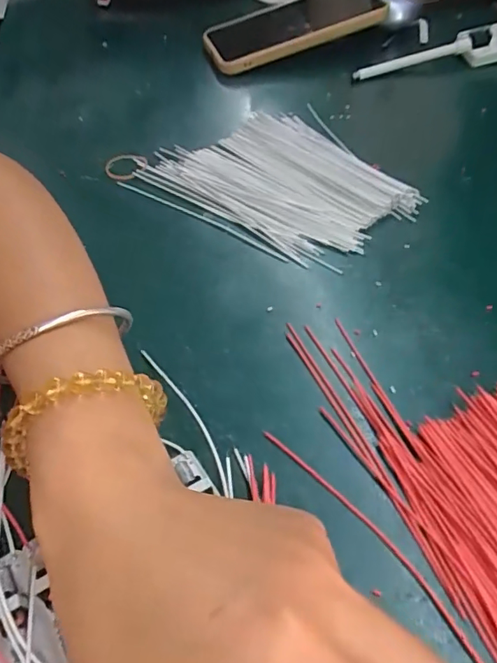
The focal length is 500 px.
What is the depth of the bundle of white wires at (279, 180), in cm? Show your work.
Opposite edges: (133, 172), (424, 201)
True size ≈ 20.5 cm
Size in the image = √((424 − 133)² + (201 − 172)²) = 292 px
Distance from the camera = focal length × true size ÷ size in the image = 500 × 20.5 ÷ 292 = 35.1 cm
